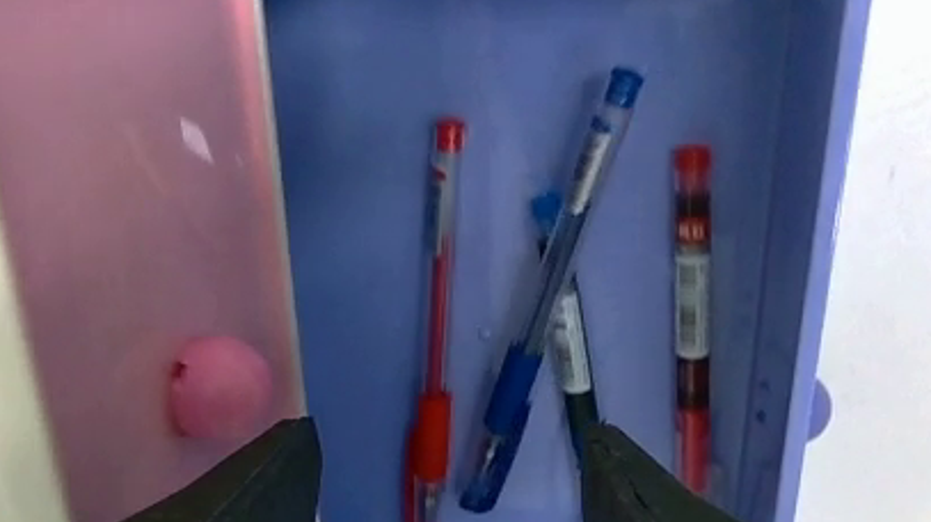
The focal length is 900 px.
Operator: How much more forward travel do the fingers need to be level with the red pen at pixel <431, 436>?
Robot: Close to 7.3 centimetres.
